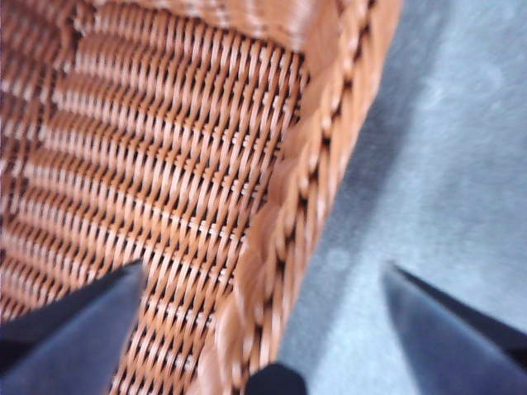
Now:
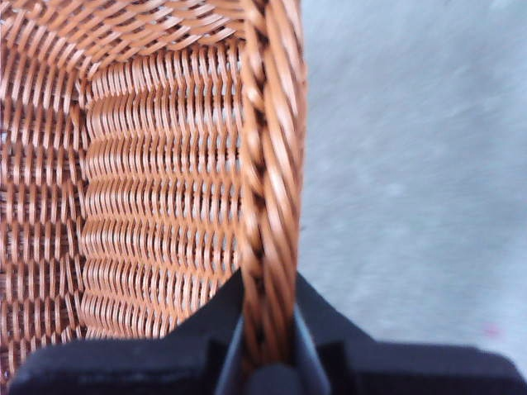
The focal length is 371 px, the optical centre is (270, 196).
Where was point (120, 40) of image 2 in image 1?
out of view
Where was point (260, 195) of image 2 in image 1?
moved
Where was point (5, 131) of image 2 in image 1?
out of view
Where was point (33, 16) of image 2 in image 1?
out of view
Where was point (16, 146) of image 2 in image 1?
out of view
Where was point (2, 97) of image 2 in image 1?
out of view
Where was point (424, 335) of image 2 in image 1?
out of view
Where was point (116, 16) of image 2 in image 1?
out of view
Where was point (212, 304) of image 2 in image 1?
on the gripper
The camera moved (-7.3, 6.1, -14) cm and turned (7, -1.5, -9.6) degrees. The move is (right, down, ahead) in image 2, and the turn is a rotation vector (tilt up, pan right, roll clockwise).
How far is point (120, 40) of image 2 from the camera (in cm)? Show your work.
Match in image 1: out of view, so can't triangulate
Depth ≈ 22.1 cm
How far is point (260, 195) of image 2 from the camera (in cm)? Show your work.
Match in image 1: it moved, so can't triangulate
Depth ≈ 9.8 cm
